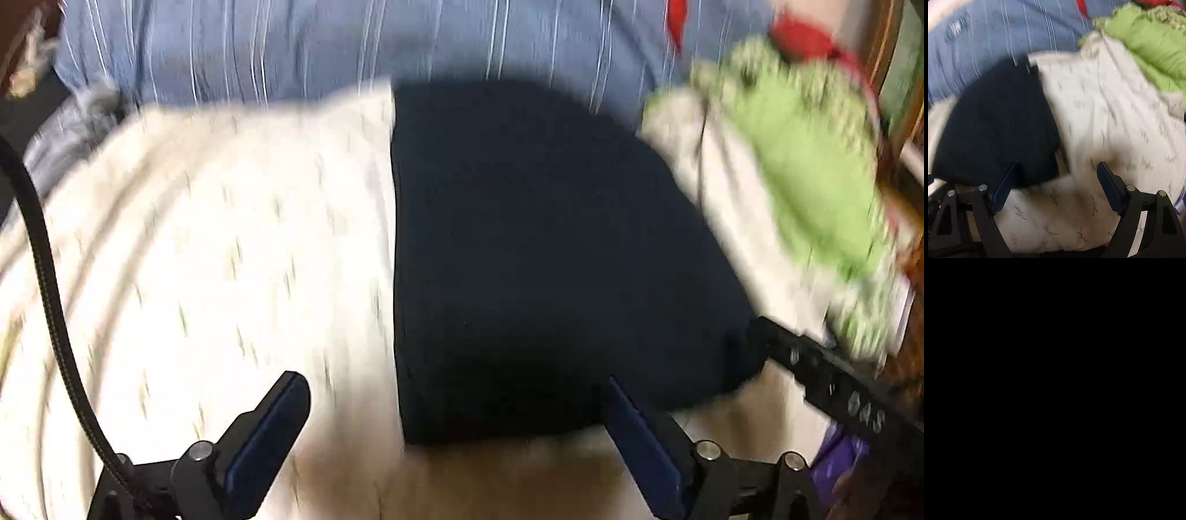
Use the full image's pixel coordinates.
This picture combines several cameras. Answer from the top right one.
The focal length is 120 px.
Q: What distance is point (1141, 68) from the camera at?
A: 22.4 centimeters
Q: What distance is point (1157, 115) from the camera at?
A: 17.7 centimeters
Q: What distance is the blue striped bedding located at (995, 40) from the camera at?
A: 33.1 centimeters
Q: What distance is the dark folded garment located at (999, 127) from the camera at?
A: 14.9 centimeters
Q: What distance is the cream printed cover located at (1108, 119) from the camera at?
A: 19.9 centimeters
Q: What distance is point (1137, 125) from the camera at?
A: 18.3 centimeters
